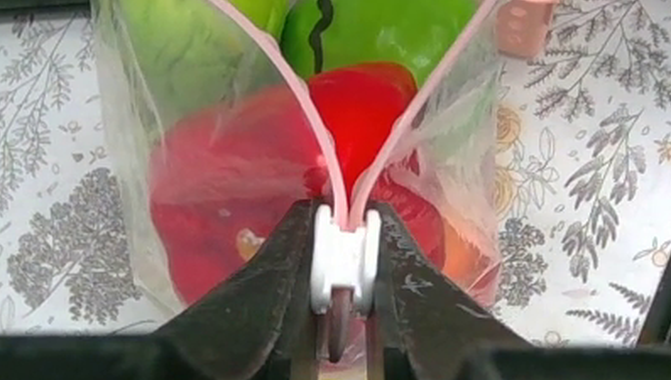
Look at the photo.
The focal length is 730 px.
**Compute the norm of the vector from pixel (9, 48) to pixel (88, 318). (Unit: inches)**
Taking depth into account, pixel (9, 48) and pixel (88, 318) are 8.2 inches apart.

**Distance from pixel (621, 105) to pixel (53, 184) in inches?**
The distance separating pixel (53, 184) and pixel (621, 105) is roughly 13.8 inches.

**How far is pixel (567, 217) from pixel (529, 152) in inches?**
In the real scene, pixel (567, 217) and pixel (529, 152) are separated by 1.7 inches, point to point.

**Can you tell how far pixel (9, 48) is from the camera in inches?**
The range from the camera to pixel (9, 48) is 19.8 inches.

